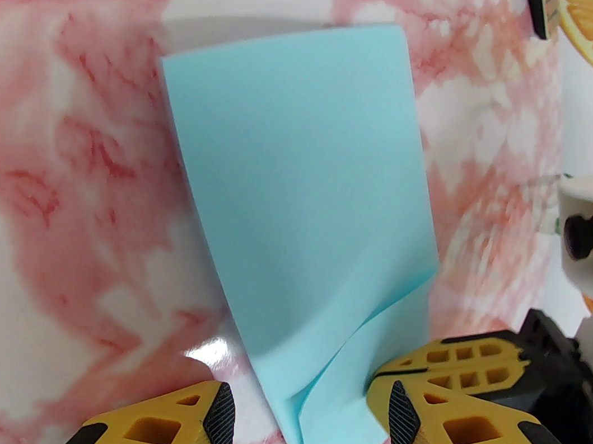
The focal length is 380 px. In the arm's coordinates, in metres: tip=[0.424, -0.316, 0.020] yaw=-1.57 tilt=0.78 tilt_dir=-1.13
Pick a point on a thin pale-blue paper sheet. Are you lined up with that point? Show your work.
Thin pale-blue paper sheet: at (298, 131)
Spot straight below the gripper: (257, 366)
Error right in the picture ≈ 0.014 m
Error up in the picture ≈ 0.064 m
Picture right, in the arm's axes = (cos(yaw), sin(yaw)) = (cos(-1.57), sin(-1.57)) = (0.001, -1.000)
Picture up, in the arm's axes = (-sin(yaw), cos(yaw)) = (1.000, 0.001)
Move = error right × picture right + error up × picture up = 0.014 × (0.001, -1.000) + 0.064 × (1.000, 0.001) = (0.064, -0.014) m
New position = tip + move = (0.424, -0.316) + (0.064, -0.014) = (0.488, -0.330) m
Distance to move = √(0.064² + (-0.014)²) = 0.066 m
Lined up (within 0.02 m)? 0.066 ≥ 0.02, so no
